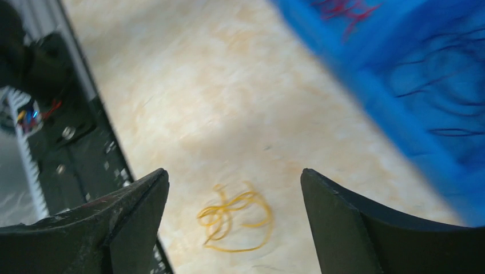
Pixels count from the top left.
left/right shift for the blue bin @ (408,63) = right 20 cm
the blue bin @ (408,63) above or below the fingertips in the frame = above
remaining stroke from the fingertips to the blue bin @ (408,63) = 17 cm
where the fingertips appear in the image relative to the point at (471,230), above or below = above
